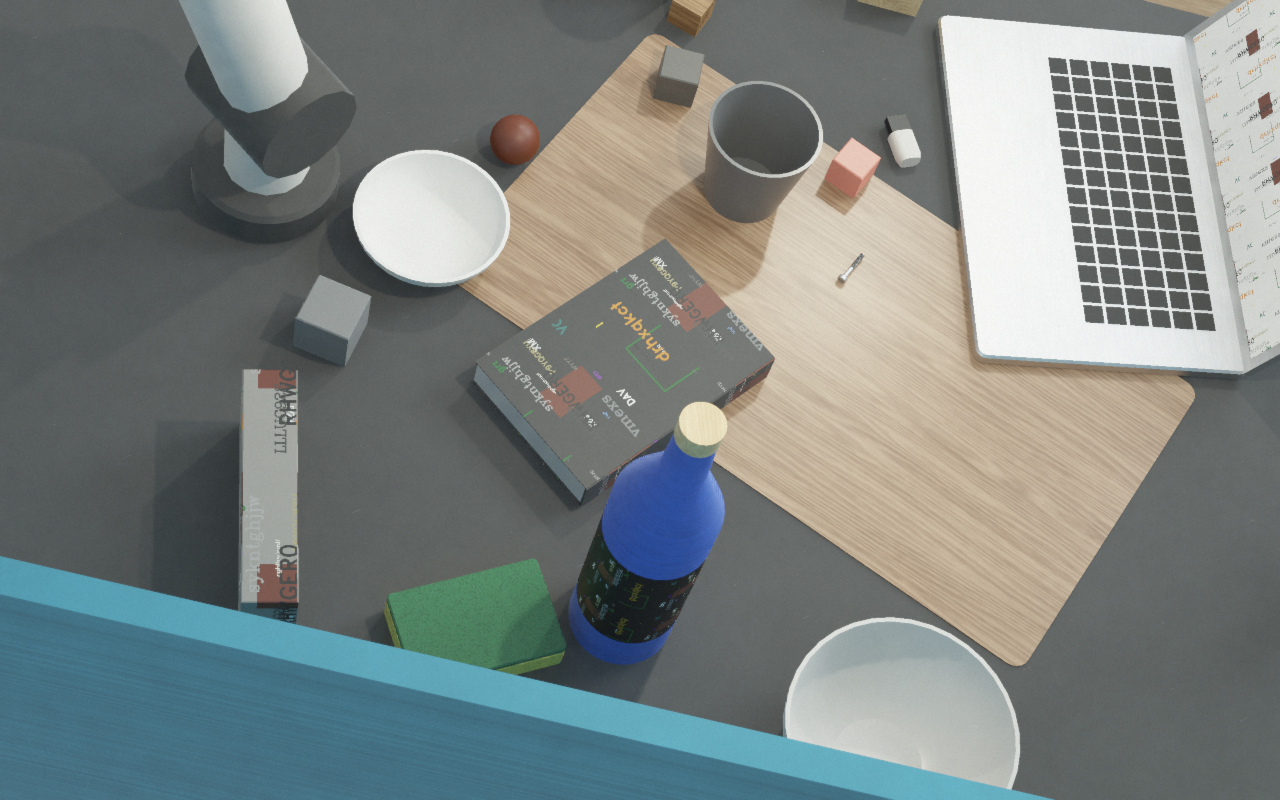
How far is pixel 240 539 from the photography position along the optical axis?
1567mm

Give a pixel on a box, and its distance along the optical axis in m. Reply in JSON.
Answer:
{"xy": [268, 495], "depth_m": 1.557}

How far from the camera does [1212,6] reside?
2.965m

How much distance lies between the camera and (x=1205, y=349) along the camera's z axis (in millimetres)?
1841

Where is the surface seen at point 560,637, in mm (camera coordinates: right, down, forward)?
(-56, 167, 1605)

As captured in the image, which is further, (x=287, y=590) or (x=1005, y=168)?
(x=1005, y=168)

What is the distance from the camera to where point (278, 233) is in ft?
5.691

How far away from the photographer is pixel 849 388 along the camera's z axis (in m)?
1.778

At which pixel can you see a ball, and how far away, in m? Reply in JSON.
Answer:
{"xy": [515, 139], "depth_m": 1.789}

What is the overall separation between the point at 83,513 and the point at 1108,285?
829 millimetres

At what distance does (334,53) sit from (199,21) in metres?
0.344

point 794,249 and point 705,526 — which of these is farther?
point 794,249

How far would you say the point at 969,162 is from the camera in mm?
1889

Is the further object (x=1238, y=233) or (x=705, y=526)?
(x=1238, y=233)

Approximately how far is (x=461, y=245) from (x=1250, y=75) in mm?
684

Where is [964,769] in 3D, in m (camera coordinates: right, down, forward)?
(0.231, 0.263, 1.622)

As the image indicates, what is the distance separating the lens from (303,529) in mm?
1641

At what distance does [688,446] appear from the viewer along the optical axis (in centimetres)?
139.2

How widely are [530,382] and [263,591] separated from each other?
280 millimetres
